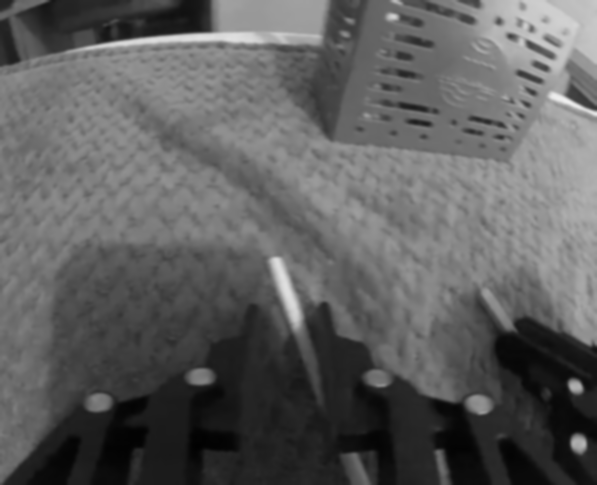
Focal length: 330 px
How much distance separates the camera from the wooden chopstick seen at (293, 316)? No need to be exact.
about 5 inches

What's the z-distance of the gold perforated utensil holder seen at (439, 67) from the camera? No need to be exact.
about 6 inches

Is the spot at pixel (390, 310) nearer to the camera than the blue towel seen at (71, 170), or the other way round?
the spot at pixel (390, 310)

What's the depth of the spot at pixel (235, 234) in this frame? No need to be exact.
about 6 inches

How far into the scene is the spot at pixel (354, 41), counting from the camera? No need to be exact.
about 6 inches

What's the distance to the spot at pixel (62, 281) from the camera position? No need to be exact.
about 5 inches

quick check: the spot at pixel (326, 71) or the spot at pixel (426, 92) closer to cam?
the spot at pixel (426, 92)

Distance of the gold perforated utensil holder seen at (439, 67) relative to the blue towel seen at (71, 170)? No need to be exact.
about 9 inches

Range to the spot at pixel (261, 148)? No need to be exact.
about 7 inches

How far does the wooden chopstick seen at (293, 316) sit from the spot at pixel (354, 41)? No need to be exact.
about 5 inches

